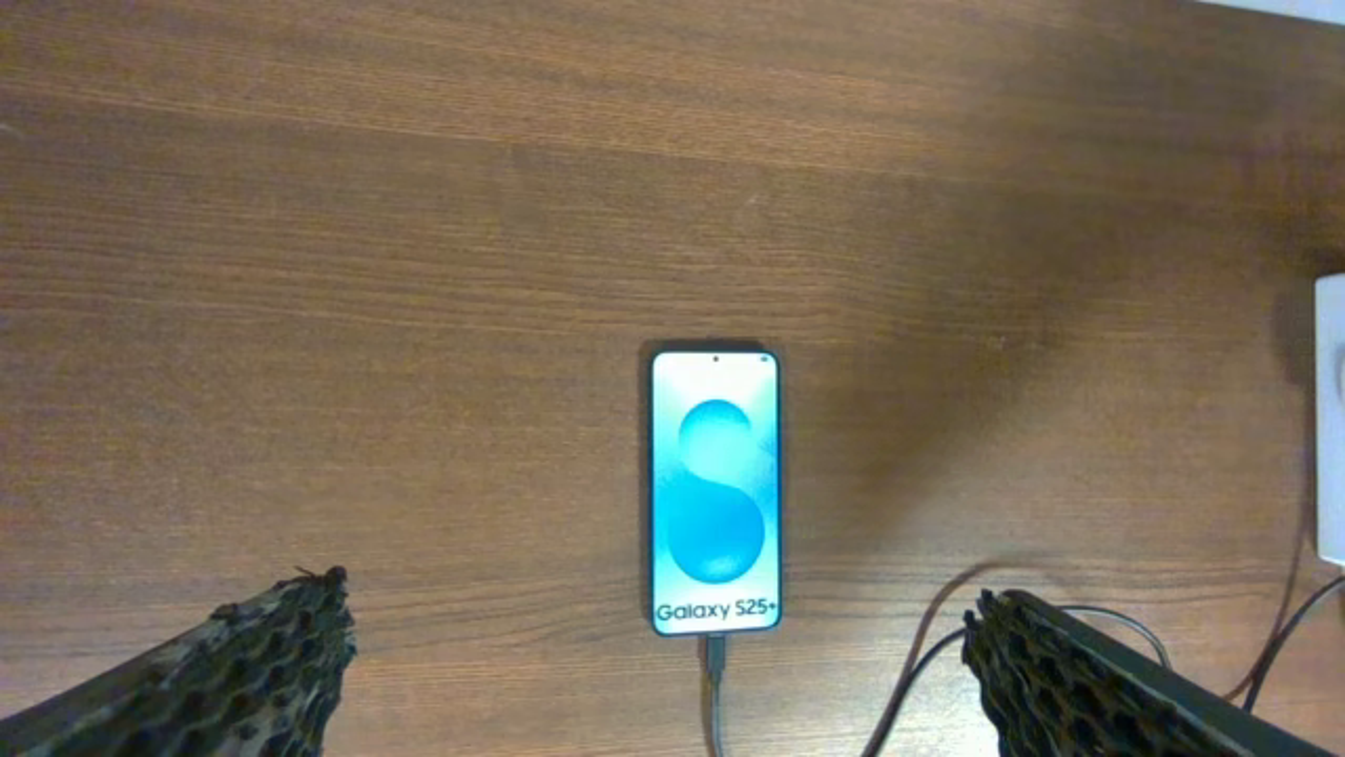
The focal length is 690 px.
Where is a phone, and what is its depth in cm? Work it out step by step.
Position in the image: (717, 472)
Endpoints: (716, 350), (716, 631)
Size in pixels = 631 - 350 = 281 px
Actual size: about 15.8 cm
Distance from the camera = focal length * actual size / size in pixels = 690 * 15.8 / 281 = 38.8 cm
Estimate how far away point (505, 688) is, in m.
0.36
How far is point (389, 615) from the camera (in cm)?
35.5
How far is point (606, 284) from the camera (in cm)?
38.8
